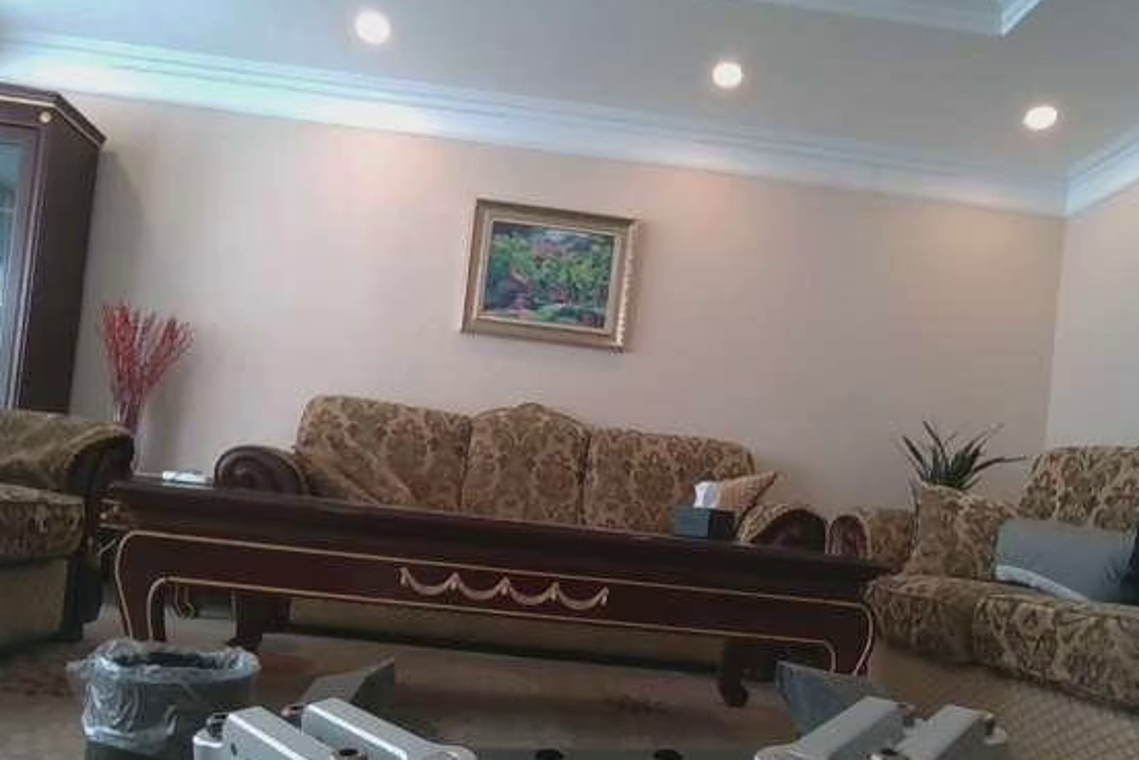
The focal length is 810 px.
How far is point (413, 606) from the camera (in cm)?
176.6
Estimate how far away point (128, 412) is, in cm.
364.7
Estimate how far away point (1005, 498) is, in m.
3.938
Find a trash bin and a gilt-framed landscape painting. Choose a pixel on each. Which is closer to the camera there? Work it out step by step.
Trash bin: pixel (149, 692), depth ≈ 109.1 cm
Gilt-framed landscape painting: pixel (551, 269), depth ≈ 396.1 cm
Comparison: 109.1 < 396.1
Closer: trash bin
